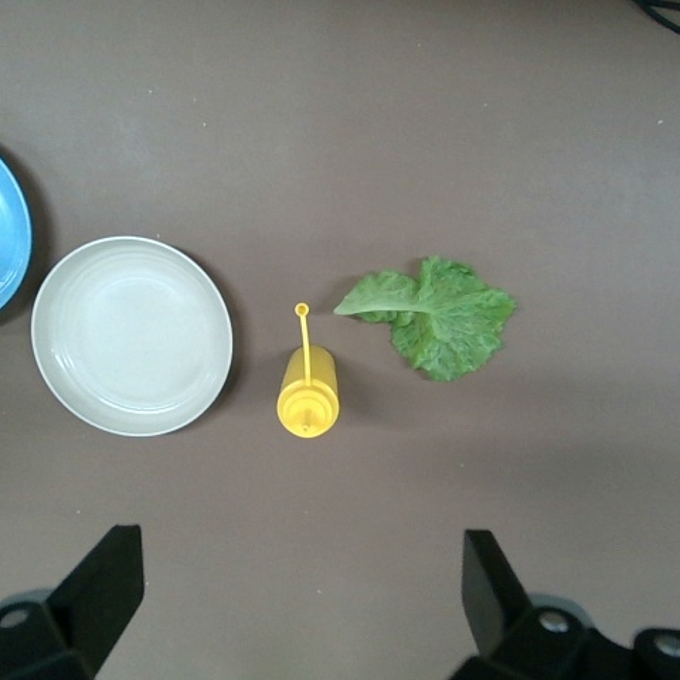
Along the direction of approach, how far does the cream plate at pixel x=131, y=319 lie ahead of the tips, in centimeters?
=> about 39.3 cm
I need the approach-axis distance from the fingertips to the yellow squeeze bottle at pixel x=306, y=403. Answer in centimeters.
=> about 24.7 cm
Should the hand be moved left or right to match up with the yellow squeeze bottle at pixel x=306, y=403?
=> left
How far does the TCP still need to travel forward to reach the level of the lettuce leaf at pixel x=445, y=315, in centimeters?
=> about 37.4 cm
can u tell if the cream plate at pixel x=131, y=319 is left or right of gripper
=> left
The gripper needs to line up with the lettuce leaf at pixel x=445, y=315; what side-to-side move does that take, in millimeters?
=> right 113 mm
